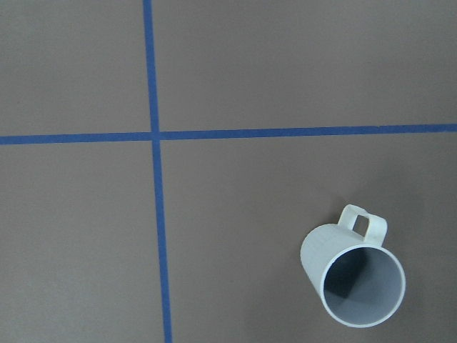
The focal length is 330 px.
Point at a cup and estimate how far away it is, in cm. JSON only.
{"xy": [358, 279], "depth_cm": 38.7}
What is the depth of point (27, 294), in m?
0.41
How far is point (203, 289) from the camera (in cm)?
41.0
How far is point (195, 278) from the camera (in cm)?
40.9
